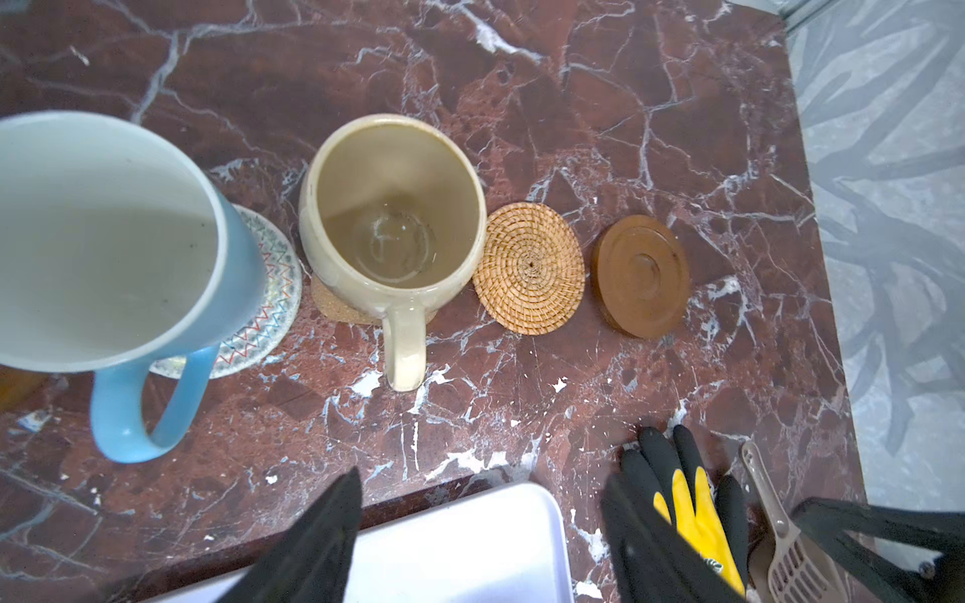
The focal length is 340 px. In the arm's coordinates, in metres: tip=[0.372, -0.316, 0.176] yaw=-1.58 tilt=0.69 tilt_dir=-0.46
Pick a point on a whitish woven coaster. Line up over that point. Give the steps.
Whitish woven coaster: at (277, 292)
Spot straight below the gripper: (401, 408)
Gap right in the image ≈ -0.084 m
Gap up in the image ≈ 0.074 m
Image right, in the arm's axes = (cos(yaw), sin(yaw)) = (cos(-1.58), sin(-1.58)) = (-0.009, -1.000)
Image up, in the arm's axes = (-sin(yaw), cos(yaw)) = (1.000, -0.009)
Move = gap right · image right + gap up · image up = -0.084 · (-0.009, -1.000) + 0.074 · (1.000, -0.009) = (0.075, 0.083) m
New position = tip + move = (0.372, -0.316) + (0.075, 0.083) = (0.447, -0.233) m
Distance to move = √(0.075² + 0.083²) = 0.112 m
Lined up to begin with (within 0.02 m)? 0.112 ≥ 0.02, so no
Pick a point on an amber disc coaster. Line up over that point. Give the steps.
Amber disc coaster: at (643, 277)
Spot straight below the gripper: (401, 408)
Gap right in the image ≈ 0.221 m
Gap up in the image ≈ 0.103 m
Image right, in the arm's axes = (cos(yaw), sin(yaw)) = (cos(-1.58), sin(-1.58)) = (-0.009, -1.000)
Image up, in the arm's axes = (-sin(yaw), cos(yaw)) = (1.000, -0.009)
Move = gap right · image right + gap up · image up = 0.221 · (-0.009, -1.000) + 0.103 · (1.000, -0.009) = (0.101, -0.222) m
New position = tip + move = (0.372, -0.316) + (0.101, -0.222) = (0.473, -0.538) m
Distance to move = √(0.101² + (-0.222)²) = 0.244 m
Lined up to begin with (within 0.02 m)? 0.244 ≥ 0.02, so no
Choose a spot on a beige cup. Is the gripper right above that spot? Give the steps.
Beige cup: at (391, 224)
Spot straight below the gripper: (401, 408)
Gap right in the image ≈ -0.012 m
Gap up in the image ≈ 0.124 m
Image right, in the arm's axes = (cos(yaw), sin(yaw)) = (cos(-1.58), sin(-1.58)) = (-0.009, -1.000)
Image up, in the arm's axes = (-sin(yaw), cos(yaw)) = (1.000, -0.009)
Move = gap right · image right + gap up · image up = -0.012 · (-0.009, -1.000) + 0.124 · (1.000, -0.009) = (0.124, 0.011) m
New position = tip + move = (0.372, -0.316) + (0.124, 0.011) = (0.496, -0.305) m
Distance to move = √(0.124² + 0.011²) = 0.124 m
Lined up (within 0.02 m)? 0.124 ≥ 0.02, so no
